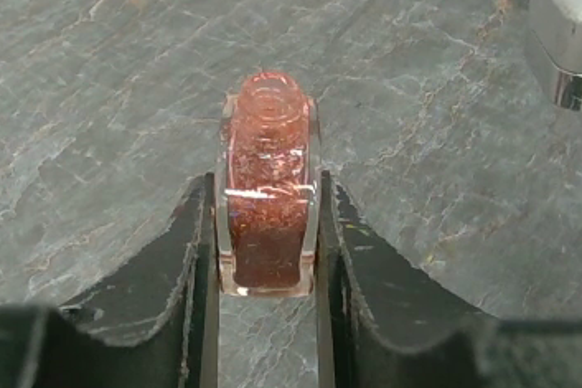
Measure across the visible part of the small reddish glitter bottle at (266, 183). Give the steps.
True span: about 1.9 cm
Opposite edges: (216, 183), (319, 183)
Span in pixels = 319 - 216 = 103 px
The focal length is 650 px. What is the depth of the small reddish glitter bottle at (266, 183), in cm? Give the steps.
Depth = focal length * true span / span in pixels = 650 * 1.9 / 103 = 12.0 cm
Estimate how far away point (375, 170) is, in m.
0.37
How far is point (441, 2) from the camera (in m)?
0.49
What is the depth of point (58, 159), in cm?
39.0
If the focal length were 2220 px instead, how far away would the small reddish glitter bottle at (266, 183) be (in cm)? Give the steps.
Depth = focal length * true span / span in pixels = 2220 * 1.9 / 103 = 41.0 cm
